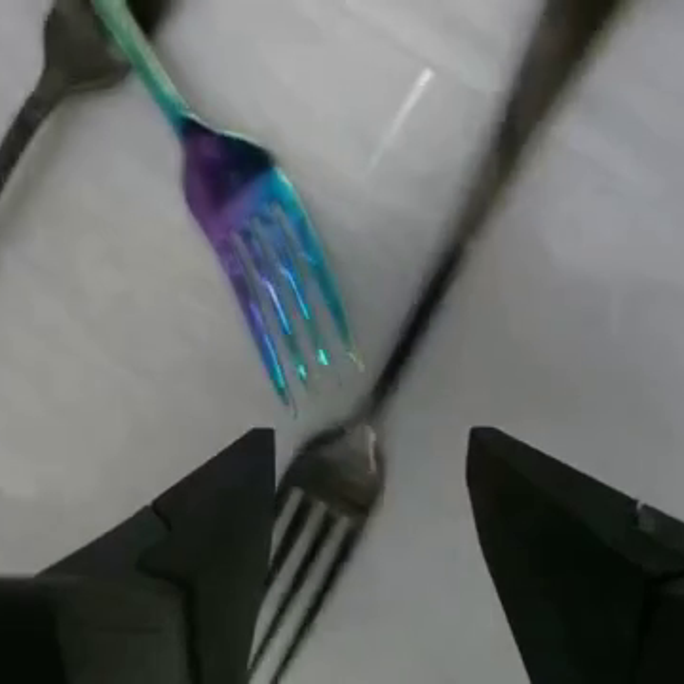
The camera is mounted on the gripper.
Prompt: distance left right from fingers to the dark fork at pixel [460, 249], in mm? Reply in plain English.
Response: The off-center distance of the dark fork at pixel [460, 249] from the gripper centerline is 23 mm right.

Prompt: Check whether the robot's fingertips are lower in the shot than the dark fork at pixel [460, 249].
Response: Yes.

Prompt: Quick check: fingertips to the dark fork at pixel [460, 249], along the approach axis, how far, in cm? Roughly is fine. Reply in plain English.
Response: The gripper's remaining advance to be level with the dark fork at pixel [460, 249] is 4 cm.

